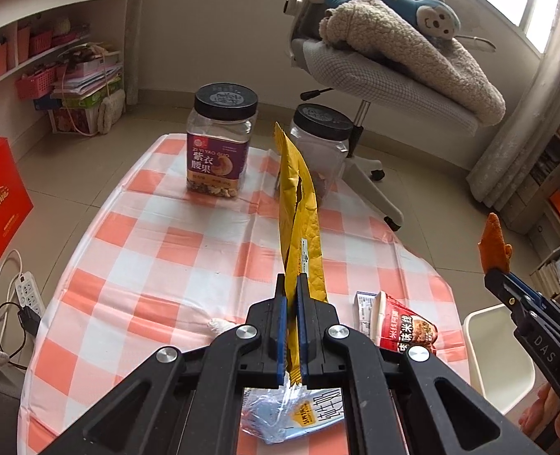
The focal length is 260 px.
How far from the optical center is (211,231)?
371 mm

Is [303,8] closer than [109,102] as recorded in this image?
Yes

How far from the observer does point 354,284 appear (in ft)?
1.188

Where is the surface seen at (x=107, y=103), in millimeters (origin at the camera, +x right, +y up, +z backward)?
(-749, 520, -818)

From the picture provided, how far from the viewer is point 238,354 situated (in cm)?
6.9

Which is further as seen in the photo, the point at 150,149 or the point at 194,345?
the point at 150,149

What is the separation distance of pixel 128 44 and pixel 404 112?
3.886 ft

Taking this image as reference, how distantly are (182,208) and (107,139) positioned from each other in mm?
856

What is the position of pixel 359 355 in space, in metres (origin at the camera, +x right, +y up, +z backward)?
(0.022, -0.036, -0.063)

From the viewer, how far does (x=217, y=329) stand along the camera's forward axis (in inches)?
10.11

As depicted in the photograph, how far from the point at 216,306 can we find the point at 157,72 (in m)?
1.223

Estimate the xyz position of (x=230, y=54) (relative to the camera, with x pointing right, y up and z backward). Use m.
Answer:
(-0.233, 0.783, -0.952)

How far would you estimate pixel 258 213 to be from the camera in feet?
1.339

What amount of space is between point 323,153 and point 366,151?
98.9 centimetres

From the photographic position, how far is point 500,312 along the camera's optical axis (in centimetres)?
38.5

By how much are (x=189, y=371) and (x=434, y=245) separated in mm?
1027

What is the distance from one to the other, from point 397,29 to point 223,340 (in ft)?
1.720

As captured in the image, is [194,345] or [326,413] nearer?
[326,413]

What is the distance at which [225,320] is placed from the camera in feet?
0.940

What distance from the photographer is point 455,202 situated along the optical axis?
3.743ft

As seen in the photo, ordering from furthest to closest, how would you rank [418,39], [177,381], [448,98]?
[448,98] → [418,39] → [177,381]

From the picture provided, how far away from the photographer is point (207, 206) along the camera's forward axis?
1.317 feet

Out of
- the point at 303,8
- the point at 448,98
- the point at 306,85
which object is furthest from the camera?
the point at 306,85
